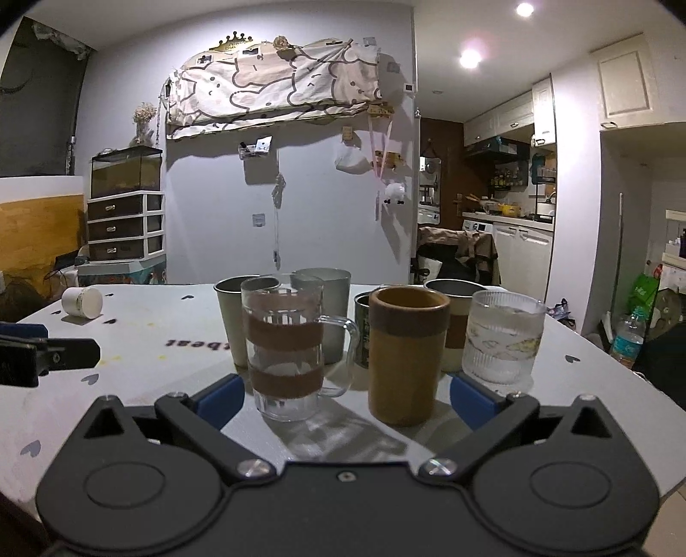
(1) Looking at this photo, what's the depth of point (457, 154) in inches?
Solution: In camera coordinates, point (457, 154) has a depth of 123.8 inches.
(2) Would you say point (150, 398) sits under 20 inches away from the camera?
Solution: yes
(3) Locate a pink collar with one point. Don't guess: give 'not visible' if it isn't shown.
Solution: not visible
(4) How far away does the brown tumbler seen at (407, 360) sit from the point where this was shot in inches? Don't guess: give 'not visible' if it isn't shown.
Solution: Relative to the camera, the brown tumbler seen at (407, 360) sits at a depth of 10.2 inches.
